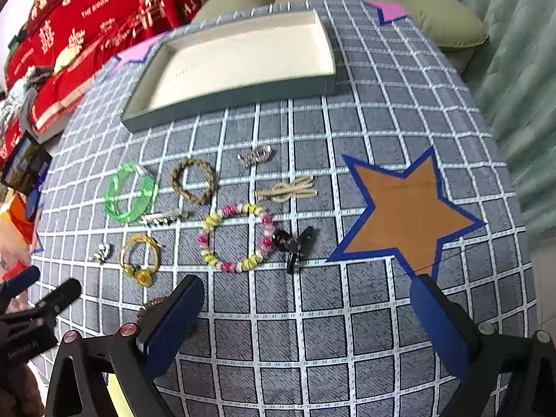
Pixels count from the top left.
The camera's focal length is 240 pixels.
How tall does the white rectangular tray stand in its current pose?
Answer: About 3.5 centimeters.
